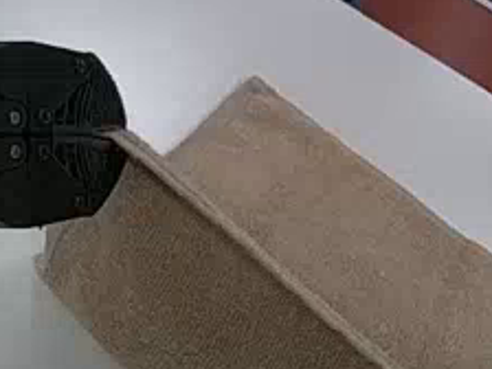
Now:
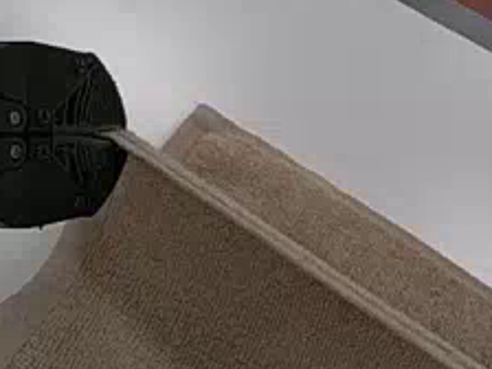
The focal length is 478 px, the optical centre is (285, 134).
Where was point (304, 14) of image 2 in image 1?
[318, 35]
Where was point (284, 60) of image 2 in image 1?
[304, 67]
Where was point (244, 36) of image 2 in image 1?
[274, 46]
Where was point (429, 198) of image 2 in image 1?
[414, 175]
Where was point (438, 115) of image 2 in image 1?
[420, 117]
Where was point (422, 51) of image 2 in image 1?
[408, 70]
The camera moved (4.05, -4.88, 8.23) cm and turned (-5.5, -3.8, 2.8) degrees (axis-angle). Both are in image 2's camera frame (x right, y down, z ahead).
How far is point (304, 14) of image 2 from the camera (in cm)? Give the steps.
Match in image 1: (318, 35)
Lens distortion: small
Corrected for the turn = (318, 35) rotated by (5.5, 3.8, -2.8) degrees = (345, -17)
Disparity in x = 345 - 304 = 41 px
Pixels from centre = 345 - 285 = 60 px
Depth = (focal length * move right - pixels from centre * move ahead) / disparity = (478 * 4.05 - 60 * 8.23) / 41 = (1935.9 - 493.8) / 41 = 1442.1 / 41 = 35.2 cm
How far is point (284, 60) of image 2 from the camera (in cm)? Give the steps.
Match in image 1: (304, 67)
Lens distortion: small
Corrected for the turn = (304, 67) rotated by (5.5, 3.8, -2.8) degrees = (332, 17)
Disparity in x = 332 - 284 = 48 px
Pixels from centre = 332 - 285 = 47 px
Depth = (focal length * move right - pixels from centre * move ahead) / disparity = (478 * 4.05 - 47 * 8.23) / 48 = (1935.9 - 386.81) / 48 = 1549.09 / 48 = 32.3 cm
